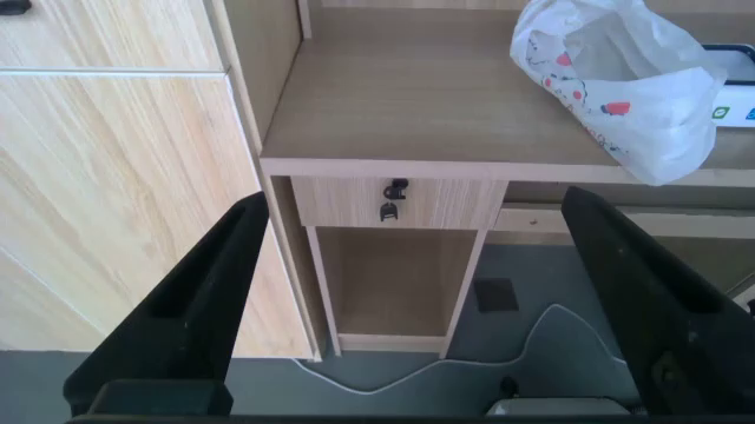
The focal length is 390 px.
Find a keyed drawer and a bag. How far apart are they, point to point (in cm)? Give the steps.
Keyed drawer: pixel (339, 201), depth ≈ 55.0 cm
Bag: pixel (622, 65), depth ≈ 58.3 cm
Gap in the image plane ≈ 48.1 cm
Depth gap = 58.3 - 55.0 = 3.3 cm
Straight-line distance = sqrt(gap in the image plane^2 + depth gap^2) = sqrt(48.1^2 + 3.3^2) = 48.2 cm
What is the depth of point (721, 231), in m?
0.582
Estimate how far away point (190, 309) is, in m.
0.086
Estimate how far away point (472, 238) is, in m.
0.659
